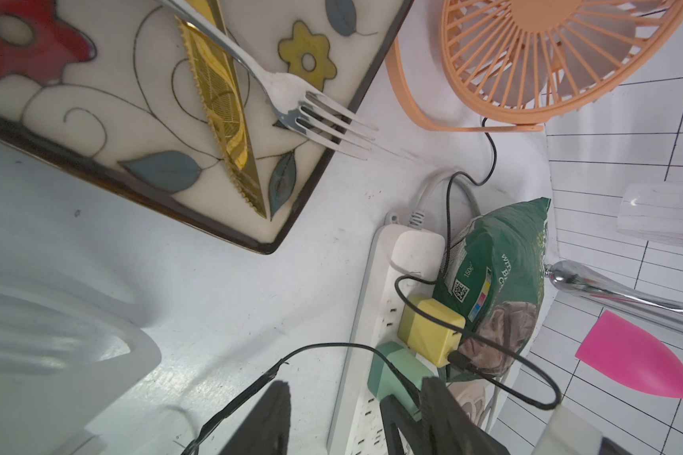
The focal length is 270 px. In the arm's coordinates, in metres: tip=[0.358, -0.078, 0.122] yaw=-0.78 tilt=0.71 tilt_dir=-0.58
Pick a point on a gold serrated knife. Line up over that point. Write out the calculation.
Gold serrated knife: pixel (225, 102)
Spot straight below the gripper: (235, 277)
Gap right in the picture ≈ 0.001 m
Gap up in the picture ≈ 0.093 m
Picture right, in the arm's axes = (cos(yaw), sin(yaw)) = (cos(-0.78), sin(-0.78)) = (0.711, -0.703)
Picture up, in the arm's axes = (-sin(yaw), cos(yaw)) = (0.703, 0.711)
Move = gap right × picture right + gap up × picture up = 0.001 × (0.711, -0.703) + 0.093 × (0.703, 0.711) = (0.066, 0.065) m
Goal = tip + move = (0.358, -0.078) + (0.066, 0.065) = (0.424, -0.013) m
Length of the move = √(0.066² + 0.065²) = 0.093 m
Lined up already (within 0.02 m)? 0.093 ≥ 0.02, so no
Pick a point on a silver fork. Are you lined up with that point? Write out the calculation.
Silver fork: pixel (281, 88)
Spot straight below the gripper: (235, 277)
Gap right in the picture ≈ 0.030 m
Gap up in the picture ≈ 0.101 m
Picture right, in the arm's axes = (cos(yaw), sin(yaw)) = (cos(-0.78), sin(-0.78)) = (0.711, -0.703)
Picture up, in the arm's axes = (-sin(yaw), cos(yaw)) = (0.703, 0.711)
Move = gap right × picture right + gap up × picture up = 0.030 × (0.711, -0.703) + 0.101 × (0.703, 0.711) = (0.092, 0.051) m
Goal = tip + move = (0.358, -0.078) + (0.092, 0.051) = (0.450, -0.027) m
Length of the move = √(0.092² + 0.051²) = 0.105 m
Lined up (within 0.02 m)? 0.105 ≥ 0.02, so no
